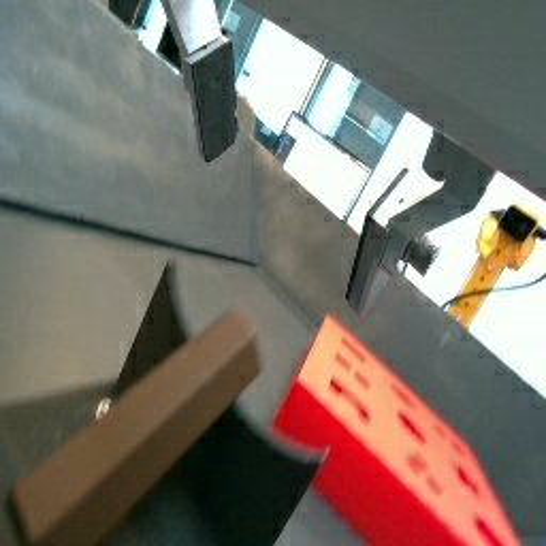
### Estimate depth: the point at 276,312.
522 millimetres

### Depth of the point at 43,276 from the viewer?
246 millimetres

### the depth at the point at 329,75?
3032 millimetres

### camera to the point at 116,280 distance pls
305 millimetres

